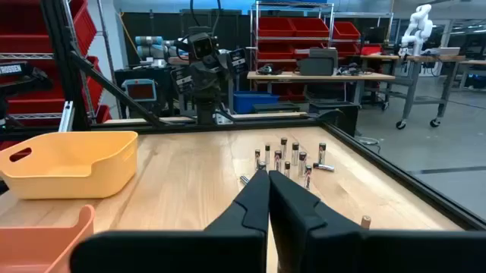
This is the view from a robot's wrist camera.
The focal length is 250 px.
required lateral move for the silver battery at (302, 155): right
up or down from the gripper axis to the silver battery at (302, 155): down
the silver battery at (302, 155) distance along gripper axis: 0.335 meters
